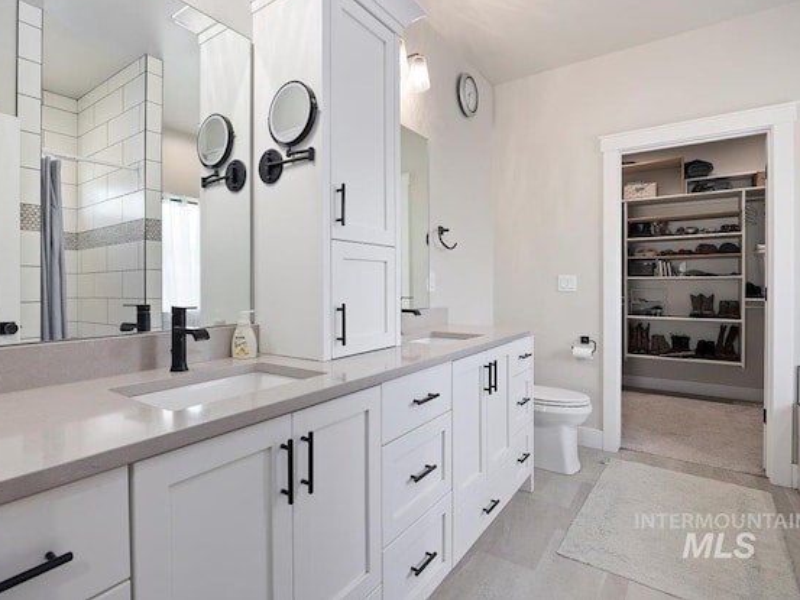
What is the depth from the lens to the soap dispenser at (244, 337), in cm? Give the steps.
Edge pixels: (244, 310), (244, 359)
True size across the line of sight ≈ 16.9 cm
Size in pixels = 359 - 310 = 49 px
Focal length ≈ 450 px
Distance = focal length * true size / size in pixels = 450 * 16.9 / 49 = 155.2 cm
